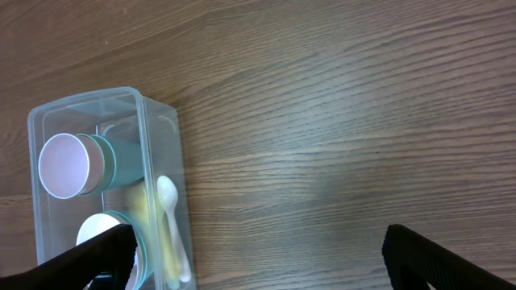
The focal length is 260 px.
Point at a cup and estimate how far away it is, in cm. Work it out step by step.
Pixel: (70, 162)
Edge pixels: (38, 165), (103, 165)
Apparent span = 103 - 38 = 65 px
True span ≈ 8.0 cm
Distance = focal length · true span / apparent span = 260 · 8.0 / 65 = 32.0 cm
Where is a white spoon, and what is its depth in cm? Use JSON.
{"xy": [167, 190], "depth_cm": 37.4}
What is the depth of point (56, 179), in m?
0.301
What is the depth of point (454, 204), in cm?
30.0
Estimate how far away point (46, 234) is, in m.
0.353
